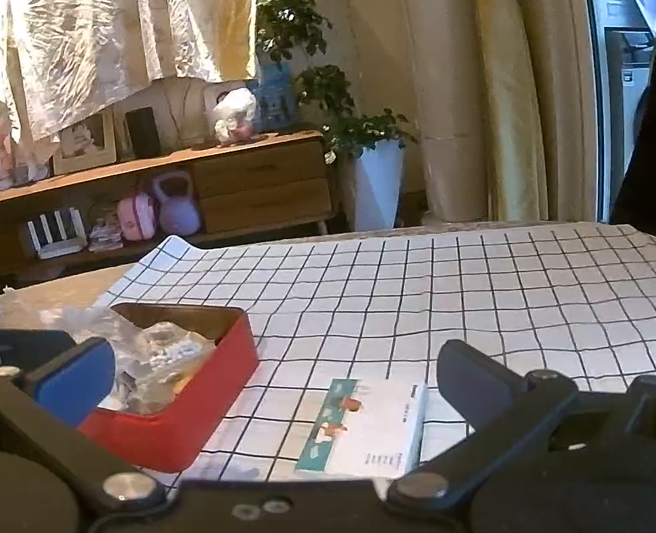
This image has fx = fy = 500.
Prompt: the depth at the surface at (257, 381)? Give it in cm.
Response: Roughly 49 cm from the viewpoint.

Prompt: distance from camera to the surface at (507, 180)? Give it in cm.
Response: The camera is 170 cm from the surface at (507, 180).

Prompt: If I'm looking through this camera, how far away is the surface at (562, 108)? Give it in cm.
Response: Approximately 155 cm.

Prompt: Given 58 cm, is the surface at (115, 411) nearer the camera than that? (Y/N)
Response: Y

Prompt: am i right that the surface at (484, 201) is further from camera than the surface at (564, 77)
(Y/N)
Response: Y

